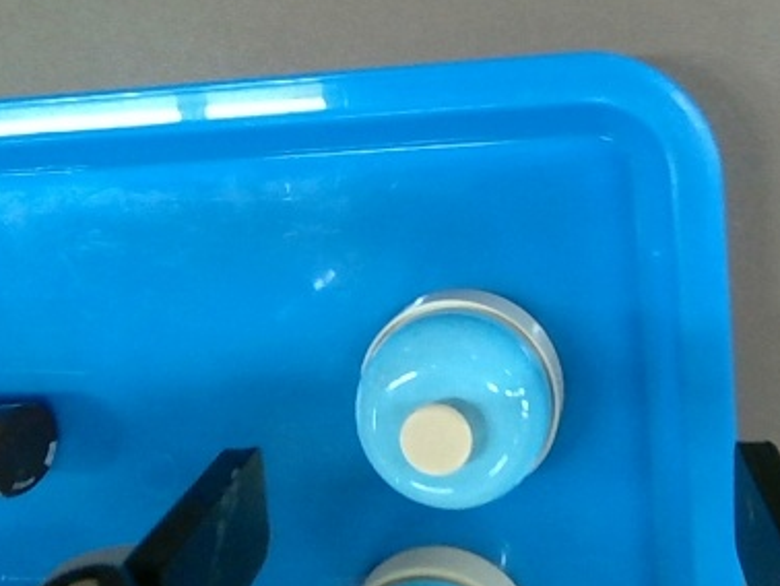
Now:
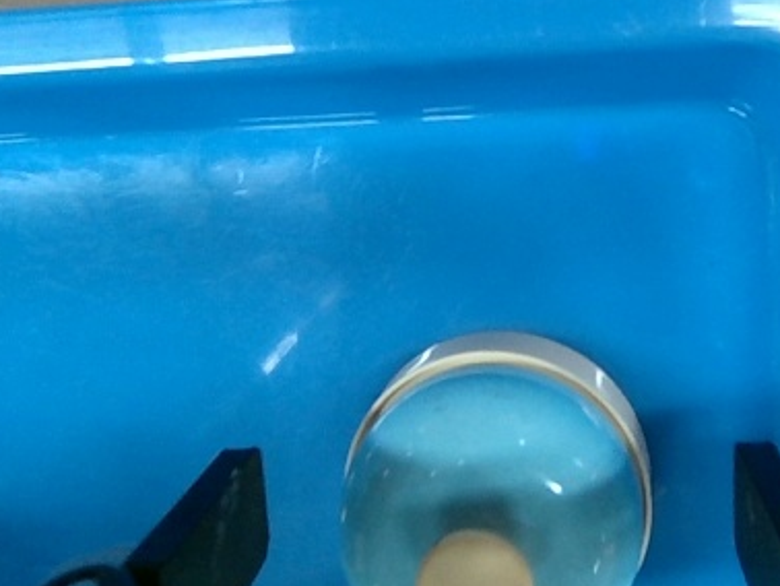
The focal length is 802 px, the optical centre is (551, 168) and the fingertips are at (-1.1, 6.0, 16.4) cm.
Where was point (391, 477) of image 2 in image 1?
[386, 379]
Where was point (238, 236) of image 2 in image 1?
[286, 227]
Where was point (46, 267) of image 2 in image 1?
[158, 251]
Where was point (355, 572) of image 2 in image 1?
[365, 436]
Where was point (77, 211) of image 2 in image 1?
[181, 213]
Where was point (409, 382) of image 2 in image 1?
[402, 319]
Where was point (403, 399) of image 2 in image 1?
[397, 329]
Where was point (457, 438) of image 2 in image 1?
[430, 355]
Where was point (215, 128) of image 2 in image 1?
[273, 157]
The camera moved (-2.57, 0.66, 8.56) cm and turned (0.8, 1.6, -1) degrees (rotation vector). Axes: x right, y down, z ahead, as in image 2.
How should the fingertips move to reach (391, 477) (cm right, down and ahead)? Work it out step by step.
Match in image 1: (386, 379)
Lens distortion: small
Without the rotation = (386, 379) rotated by (-0.8, -1.6, 1) degrees = (358, 389)
Shift in y = 389 - 477 = -88 px
Pixels from centre = 389 - 168 = 221 px
Depth = (focal length × move down - pixels from centre × move ahead) / shift = (802 × 0.66 - 221 × 8.56) / (-88) = (529.32 - 1891.76) / (-88) = -1362.44 / (-88) = 15.5 cm
Right of the camera = (x - centre x) × depth / focal length = (391 - 551) × 15.5 / 802 = -3.1 cm
Down from the camera = (y - centre y) × depth / focal length = (477 - 168) × 15.5 / 802 = 6.0 cm
From the fingertips = (right, down, depth) - fingertips = (-3.1, 6.0, 15.5) - (-1.1, 6.0, 16.4) = (-2.0, 0.0, -0.9) cm
Would closing now pinch that exact spot? maybe
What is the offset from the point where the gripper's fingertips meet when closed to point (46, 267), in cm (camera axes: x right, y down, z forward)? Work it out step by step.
Match in image 1: (158, 251)
Lens distortion: small
Without the rotation = (158, 251) rotated by (-0.8, -1.6, 1) degrees = (128, 256)
Shift in x = 128 - 46 = 82 px
Pixels from centre = 128 - 551 = -423 px
Depth = (focal length × move right - pixels from centre × move ahead) / shift = (802 × (-2.57) - (-423) × 8.56) / 82 = (-2061.14 - (-3620.88)) / 82 = 1559.74 / 82 = 19.0 cm
Right of the camera = (x - centre x) × depth / focal length = (46 - 551) × 19.0 / 802 = -12.0 cm
Down from the camera = (y - centre y) × depth / focal length = (267 - 168) × 19.0 / 802 = 2.3 cm
From the fingertips = (right, down, depth) - fingertips = (-12.0, 2.3, 19.0) - (-1.1, 6.0, 16.4) = (-10.9, -3.7, 2.6) cm
Would closing now pinch that exact spot? no
